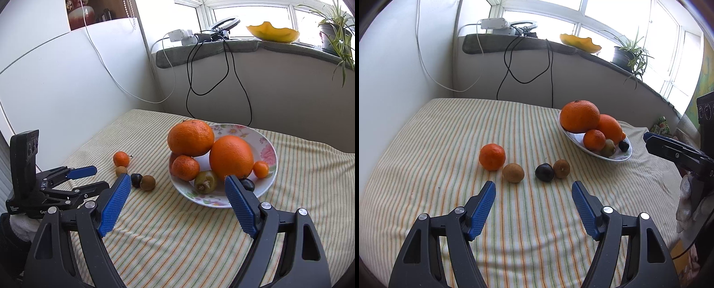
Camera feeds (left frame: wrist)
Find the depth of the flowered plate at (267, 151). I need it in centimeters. About 20.4 cm.
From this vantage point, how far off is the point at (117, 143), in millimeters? The depth is 378 mm.
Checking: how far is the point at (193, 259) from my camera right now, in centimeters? I'd say 13.3 cm.
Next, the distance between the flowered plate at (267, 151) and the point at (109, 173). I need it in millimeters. It's about 314 mm.
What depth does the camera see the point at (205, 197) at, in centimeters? Maybe 17.9 cm.
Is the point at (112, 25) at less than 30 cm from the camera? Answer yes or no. no
